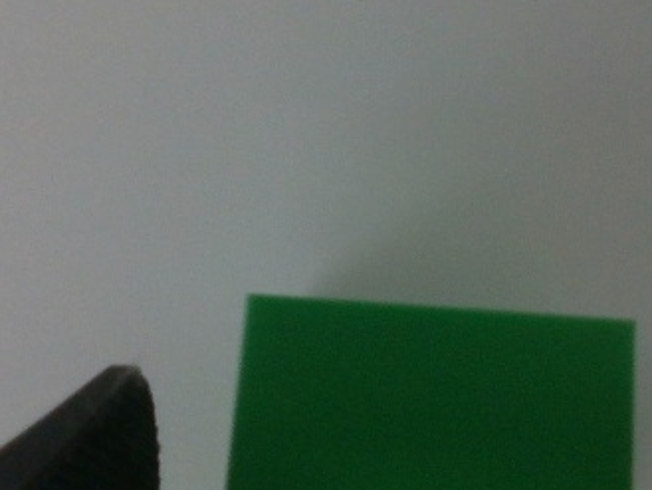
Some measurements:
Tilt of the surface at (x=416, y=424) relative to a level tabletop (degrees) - 7 degrees
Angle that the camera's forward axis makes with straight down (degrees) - 9 degrees
